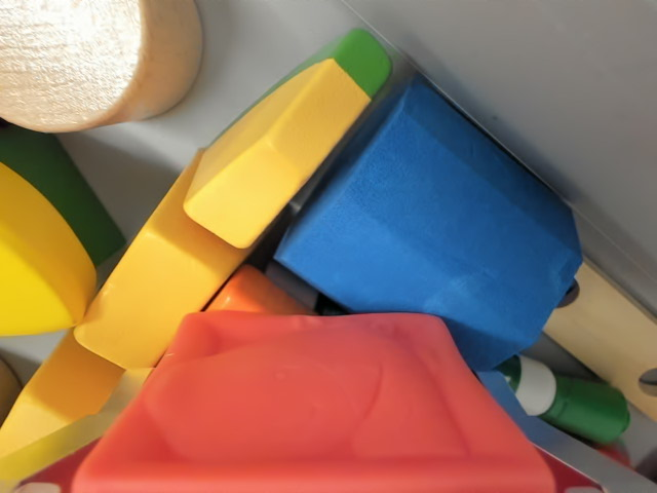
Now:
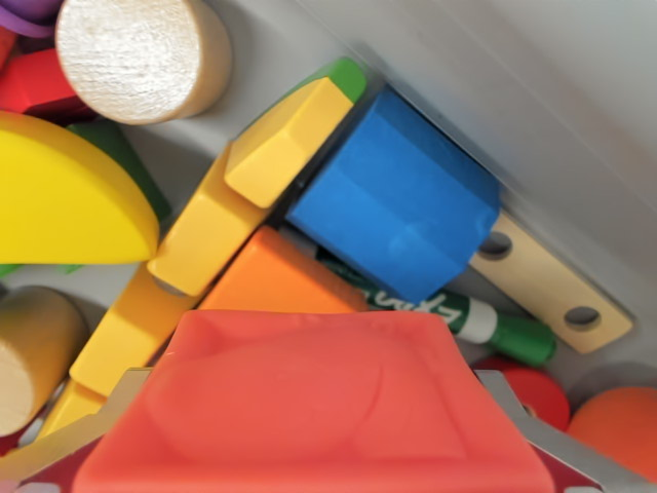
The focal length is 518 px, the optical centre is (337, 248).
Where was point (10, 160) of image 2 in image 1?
out of view
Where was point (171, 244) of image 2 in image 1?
[107, 303]
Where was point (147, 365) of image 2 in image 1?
hidden
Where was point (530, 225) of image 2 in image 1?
[602, 262]
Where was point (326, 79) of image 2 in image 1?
[331, 62]
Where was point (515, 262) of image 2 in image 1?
[581, 309]
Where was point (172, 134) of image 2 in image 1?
[128, 142]
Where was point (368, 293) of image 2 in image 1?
hidden
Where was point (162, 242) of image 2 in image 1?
[94, 301]
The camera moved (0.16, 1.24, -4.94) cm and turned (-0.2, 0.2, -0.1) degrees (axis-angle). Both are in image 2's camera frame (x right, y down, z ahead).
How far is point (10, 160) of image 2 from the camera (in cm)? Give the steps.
In image 1: out of view, so can't triangulate
Depth ≈ 13.6 cm
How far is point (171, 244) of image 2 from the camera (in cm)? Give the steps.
In image 1: (107, 303)
Lens distortion: small
Without the rotation = (107, 303) rotated by (0.2, -0.2, 0.1) degrees = (105, 301)
Shift in x = 105 - 171 = -66 px
Pixels from centre = 105 - 337 = -232 px
Depth = (focal length × move right - pixels from centre × move ahead) / shift = (518 × 0.16 - (-232) × (-4.94)) / (-66) = (82.88 - 1146.08) / (-66) = -1063.2 / (-66) = 16.1 cm
